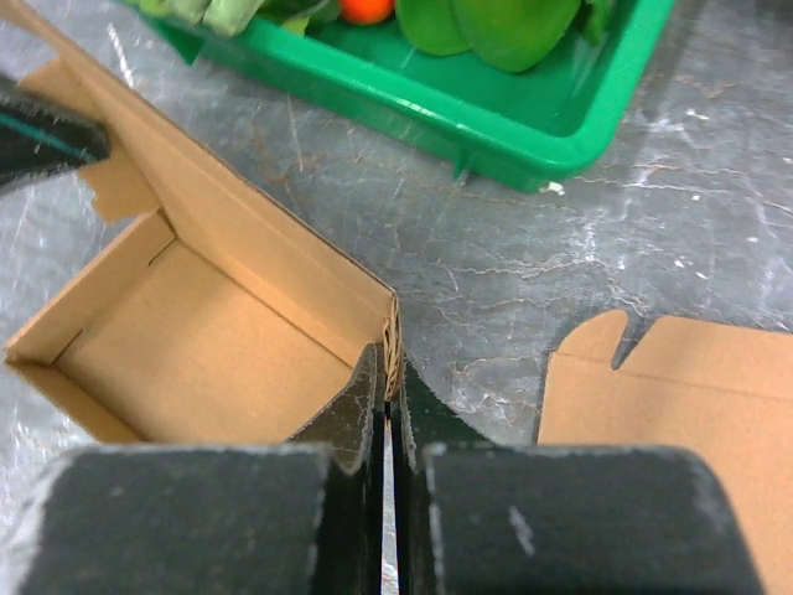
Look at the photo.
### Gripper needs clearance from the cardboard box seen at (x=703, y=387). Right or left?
left

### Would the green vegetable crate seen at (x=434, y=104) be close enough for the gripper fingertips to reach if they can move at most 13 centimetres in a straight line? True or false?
true

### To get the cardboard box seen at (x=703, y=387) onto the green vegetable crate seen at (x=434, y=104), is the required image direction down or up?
up

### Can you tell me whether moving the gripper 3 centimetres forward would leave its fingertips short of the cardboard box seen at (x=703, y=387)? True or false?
false

